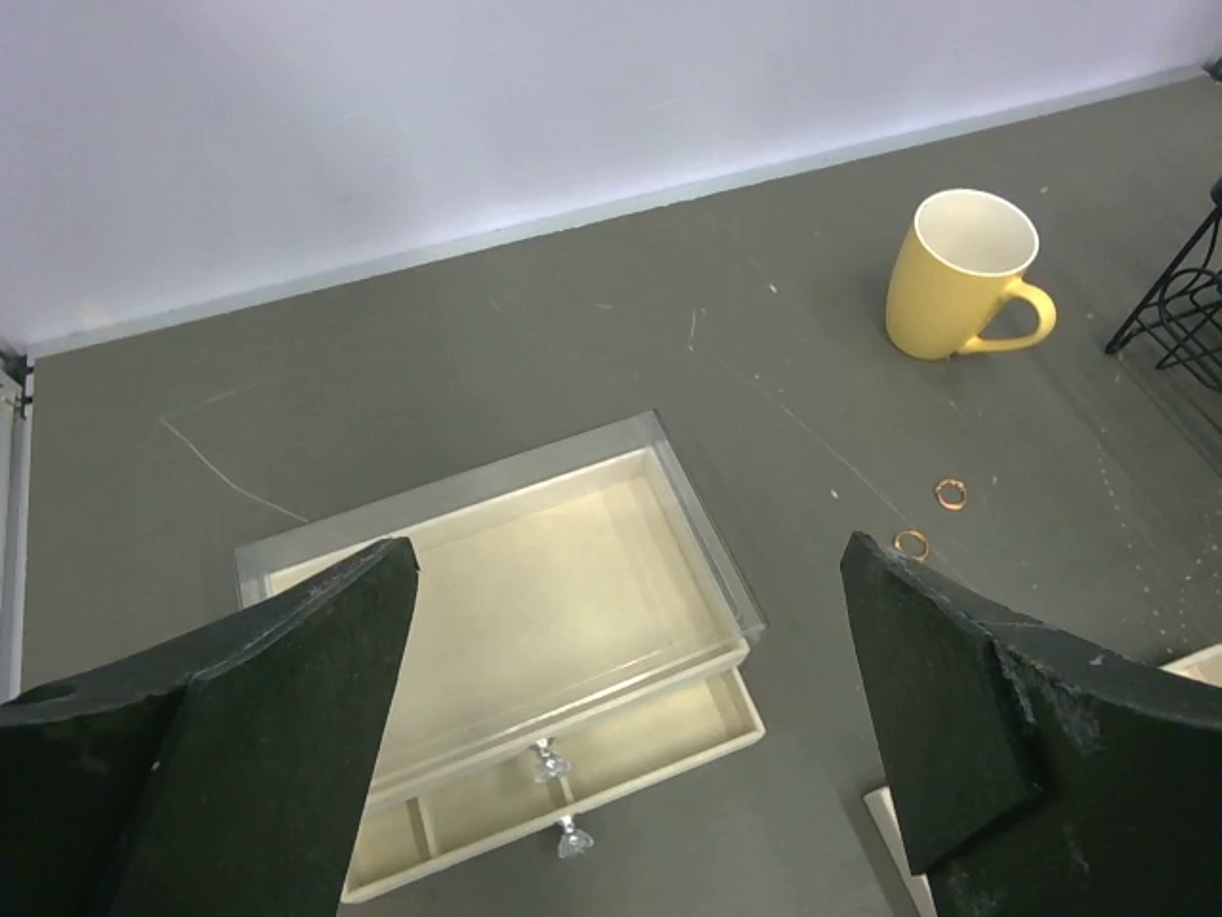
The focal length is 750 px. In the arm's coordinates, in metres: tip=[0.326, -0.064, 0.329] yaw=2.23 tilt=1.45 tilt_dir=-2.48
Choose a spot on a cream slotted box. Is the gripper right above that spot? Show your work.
Cream slotted box: at (587, 619)
Where the gripper would land: (631, 805)
Gap right in the image ≈ -0.024 m
Gap up in the image ≈ 0.085 m
Image right, in the arm's axes = (cos(yaw), sin(yaw)) = (cos(2.23), sin(2.23)) = (-0.612, 0.790)
Image up, in the arm's axes = (-sin(yaw), cos(yaw)) = (-0.790, -0.612)
Move = gap right × image right + gap up × image up = -0.024 × (-0.612, 0.790) + 0.085 × (-0.790, -0.612) = (-0.052, -0.071) m
Goal = tip + move = (0.326, -0.064) + (-0.052, -0.071) = (0.274, -0.135) m
Distance to move = √((-0.052)² + (-0.071)²) = 0.088 m
Lined up (within 0.02 m)? 0.088 ≥ 0.02, so no
